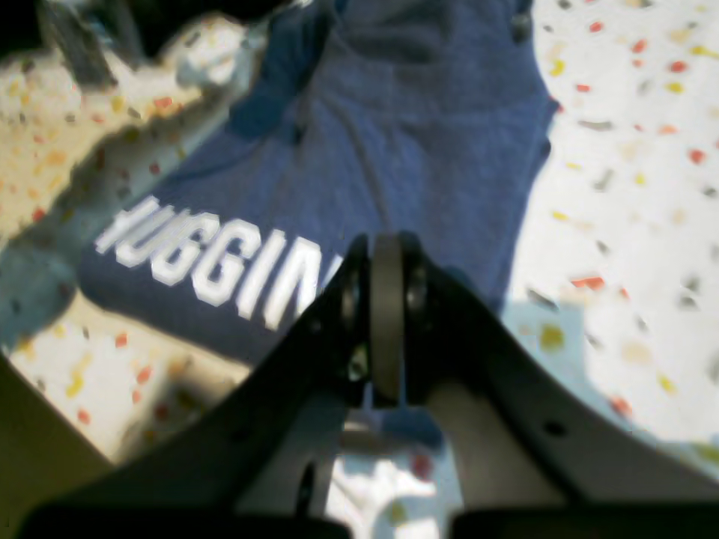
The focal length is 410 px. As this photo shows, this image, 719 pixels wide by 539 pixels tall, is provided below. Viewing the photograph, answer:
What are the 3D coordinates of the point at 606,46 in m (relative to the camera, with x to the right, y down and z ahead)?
(0.149, -0.135, 0.236)

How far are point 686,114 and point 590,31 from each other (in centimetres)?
8.0

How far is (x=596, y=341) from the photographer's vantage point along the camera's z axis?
17.6 centimetres

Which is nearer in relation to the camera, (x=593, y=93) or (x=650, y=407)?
(x=650, y=407)

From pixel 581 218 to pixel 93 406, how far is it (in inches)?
11.52

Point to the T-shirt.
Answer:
(401,135)

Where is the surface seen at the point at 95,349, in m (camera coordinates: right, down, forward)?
(-0.161, 0.050, 0.263)

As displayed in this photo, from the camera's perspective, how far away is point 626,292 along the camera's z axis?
181mm

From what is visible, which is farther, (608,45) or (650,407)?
(608,45)

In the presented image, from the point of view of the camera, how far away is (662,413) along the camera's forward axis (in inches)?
6.32

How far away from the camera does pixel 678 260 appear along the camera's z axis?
0.180 meters

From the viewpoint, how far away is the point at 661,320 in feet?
0.568

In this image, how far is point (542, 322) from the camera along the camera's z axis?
7.30 inches

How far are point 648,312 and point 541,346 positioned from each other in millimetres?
51

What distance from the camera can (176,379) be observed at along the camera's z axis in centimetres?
24.1

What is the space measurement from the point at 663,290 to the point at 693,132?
9.4 cm

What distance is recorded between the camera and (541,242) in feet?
0.658
